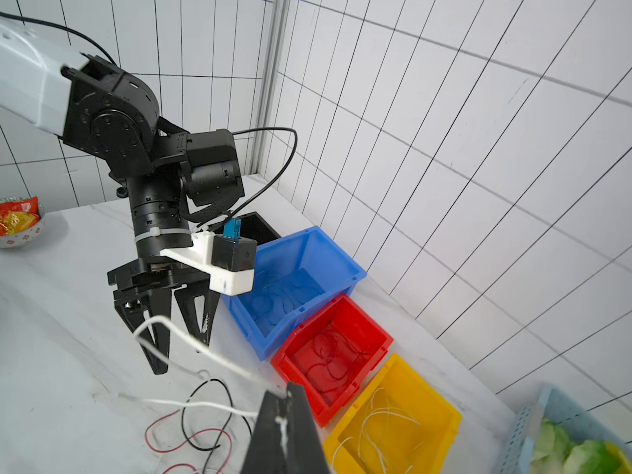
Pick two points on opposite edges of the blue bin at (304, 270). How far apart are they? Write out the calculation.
Real size ≈ 24.9 cm
Edges: (236, 322), (337, 245)
Size in pixels = √((337 - 236)² + (322 - 245)²) = 127 px
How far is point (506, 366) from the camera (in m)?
0.528
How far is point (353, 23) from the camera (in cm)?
59.1
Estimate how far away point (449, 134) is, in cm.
50.7
